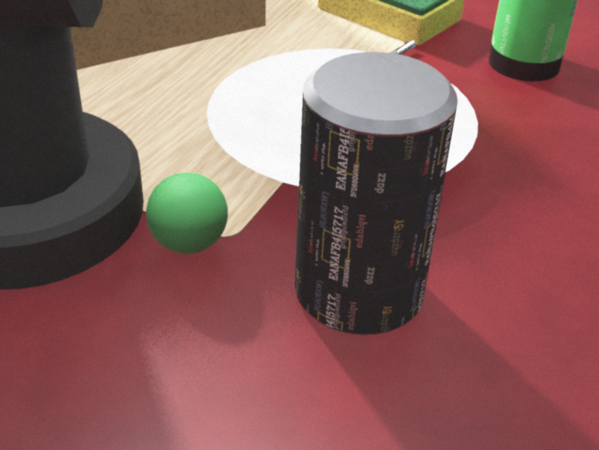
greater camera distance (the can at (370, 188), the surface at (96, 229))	The surface at (96, 229)
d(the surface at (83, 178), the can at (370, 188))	16.9 centimeters
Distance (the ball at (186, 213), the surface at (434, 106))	14.3 centimeters
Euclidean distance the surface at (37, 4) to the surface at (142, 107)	21.8 centimeters
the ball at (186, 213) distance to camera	42.4 centimeters
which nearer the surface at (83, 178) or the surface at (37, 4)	The surface at (37, 4)
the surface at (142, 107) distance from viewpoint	56.6 centimeters
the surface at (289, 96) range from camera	57.4 centimeters
